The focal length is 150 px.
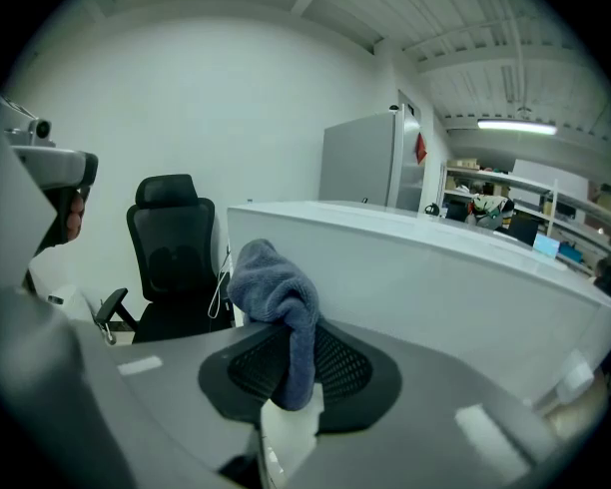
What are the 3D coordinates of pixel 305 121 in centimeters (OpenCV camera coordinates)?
(-0.5, -88.0, 89.8)

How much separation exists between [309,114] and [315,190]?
57.5cm

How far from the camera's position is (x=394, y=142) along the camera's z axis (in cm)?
56.5

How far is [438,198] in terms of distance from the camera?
2.148 meters

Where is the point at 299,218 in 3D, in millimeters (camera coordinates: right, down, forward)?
(-5, -19, 105)

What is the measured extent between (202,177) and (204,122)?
0.340 meters

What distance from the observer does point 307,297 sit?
0.304 feet

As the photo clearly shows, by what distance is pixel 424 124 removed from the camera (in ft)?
3.798

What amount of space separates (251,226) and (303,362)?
12.3 centimetres

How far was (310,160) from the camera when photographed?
1.020m

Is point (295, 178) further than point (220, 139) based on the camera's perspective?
Yes

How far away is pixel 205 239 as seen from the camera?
785mm

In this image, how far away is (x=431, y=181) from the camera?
6.204 ft

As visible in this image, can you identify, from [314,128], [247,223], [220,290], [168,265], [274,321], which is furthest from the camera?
[314,128]

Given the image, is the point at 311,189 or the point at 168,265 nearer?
the point at 168,265

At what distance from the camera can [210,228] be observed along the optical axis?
797 mm

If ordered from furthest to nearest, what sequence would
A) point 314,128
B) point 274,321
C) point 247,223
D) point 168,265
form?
point 314,128 > point 168,265 > point 247,223 > point 274,321

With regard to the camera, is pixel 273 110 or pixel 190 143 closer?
pixel 190 143

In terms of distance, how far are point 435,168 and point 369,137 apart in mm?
2316

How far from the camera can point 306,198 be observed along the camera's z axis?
43.55 inches

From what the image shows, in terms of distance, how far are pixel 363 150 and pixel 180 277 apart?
1278mm

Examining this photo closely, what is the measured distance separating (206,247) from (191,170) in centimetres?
47.6

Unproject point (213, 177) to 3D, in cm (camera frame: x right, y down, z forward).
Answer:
(-56.0, -40.8, 78.7)
